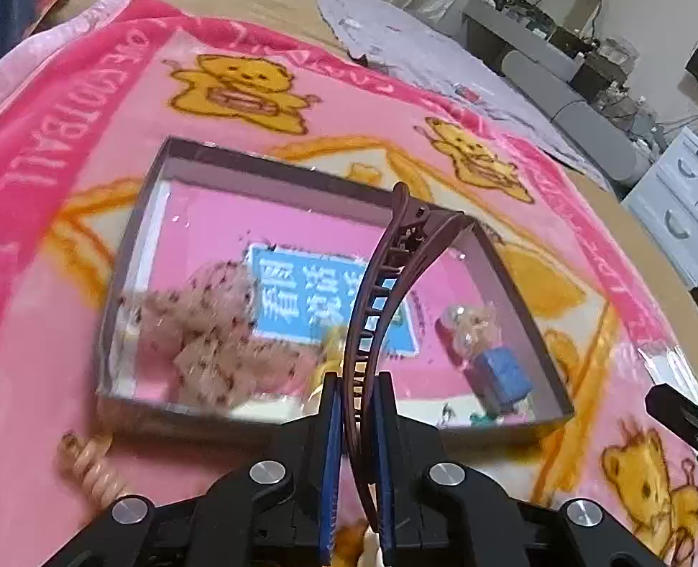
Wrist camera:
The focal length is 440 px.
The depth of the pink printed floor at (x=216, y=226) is 31.7 centimeters.
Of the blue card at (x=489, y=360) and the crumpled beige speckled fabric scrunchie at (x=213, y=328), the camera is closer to the crumpled beige speckled fabric scrunchie.
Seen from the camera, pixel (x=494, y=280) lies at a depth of 38.8 centimeters.
